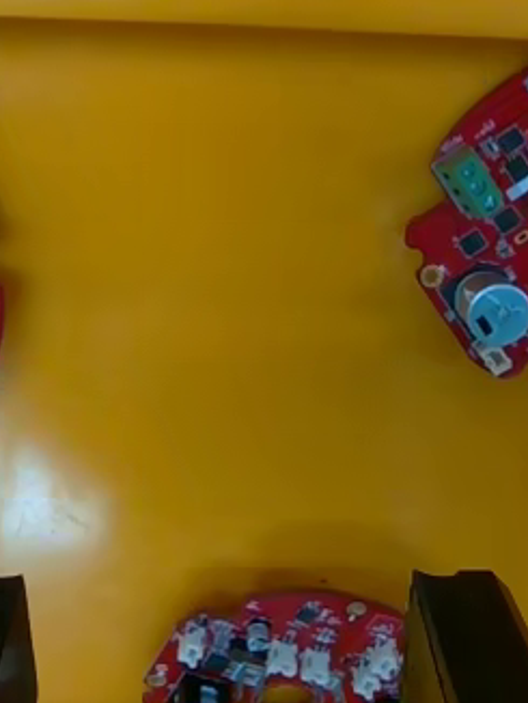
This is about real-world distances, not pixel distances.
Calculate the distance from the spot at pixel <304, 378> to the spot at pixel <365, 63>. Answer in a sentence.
The segment joining the spot at pixel <304, 378> and the spot at pixel <365, 63> has a length of 9.0 cm.

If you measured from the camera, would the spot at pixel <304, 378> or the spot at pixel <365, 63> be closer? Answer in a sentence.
The nearer to the camera, of the spot at pixel <304, 378> and the spot at pixel <365, 63>, is the spot at pixel <365, 63>.

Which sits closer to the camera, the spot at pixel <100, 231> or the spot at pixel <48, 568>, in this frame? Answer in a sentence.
The nearer to the camera, of the spot at pixel <100, 231> and the spot at pixel <48, 568>, is the spot at pixel <100, 231>.

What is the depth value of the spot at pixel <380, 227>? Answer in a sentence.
Relative to the camera, the spot at pixel <380, 227> sits at a depth of 22.6 cm.

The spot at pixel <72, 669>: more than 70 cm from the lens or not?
No

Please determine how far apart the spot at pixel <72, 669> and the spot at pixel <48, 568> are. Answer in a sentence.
The distance separating the spot at pixel <72, 669> and the spot at pixel <48, 568> is roughly 4.1 cm.

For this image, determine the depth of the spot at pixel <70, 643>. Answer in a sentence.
Looking through the camera, the spot at pixel <70, 643> is about 28.4 cm away.

